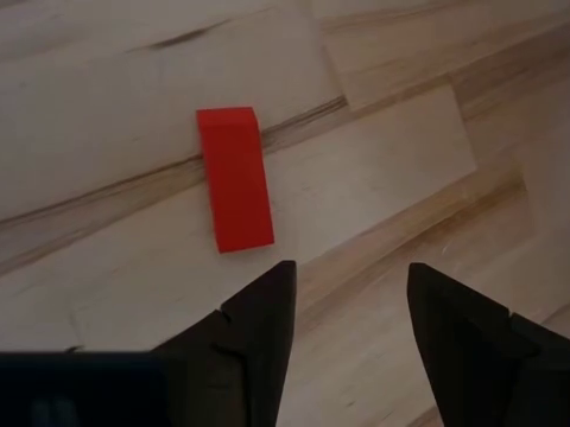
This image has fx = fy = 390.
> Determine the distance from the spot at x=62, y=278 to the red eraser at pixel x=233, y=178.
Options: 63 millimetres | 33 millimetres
63 millimetres
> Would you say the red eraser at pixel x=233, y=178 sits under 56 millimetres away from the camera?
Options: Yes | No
No
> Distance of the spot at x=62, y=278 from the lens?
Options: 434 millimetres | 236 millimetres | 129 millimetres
129 millimetres
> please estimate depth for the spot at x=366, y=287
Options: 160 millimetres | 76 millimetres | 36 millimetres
160 millimetres
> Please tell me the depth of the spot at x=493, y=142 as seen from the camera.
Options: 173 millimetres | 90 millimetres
173 millimetres
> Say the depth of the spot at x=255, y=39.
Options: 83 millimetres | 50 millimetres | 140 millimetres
140 millimetres
